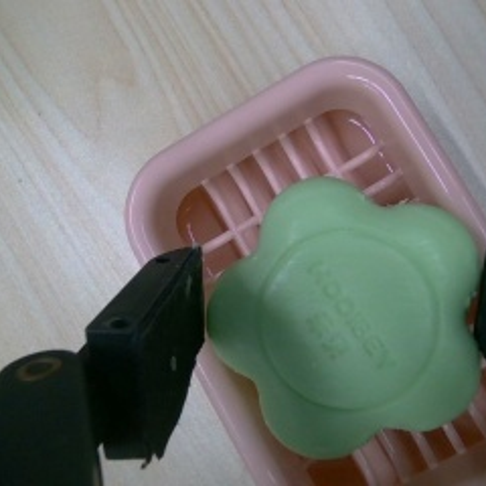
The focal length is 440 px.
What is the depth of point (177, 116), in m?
0.154
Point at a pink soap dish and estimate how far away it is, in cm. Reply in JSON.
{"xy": [331, 124], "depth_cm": 13.2}
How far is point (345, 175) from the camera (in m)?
0.135
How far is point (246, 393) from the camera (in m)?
0.115
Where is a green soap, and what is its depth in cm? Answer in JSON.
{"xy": [337, 308], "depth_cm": 9.5}
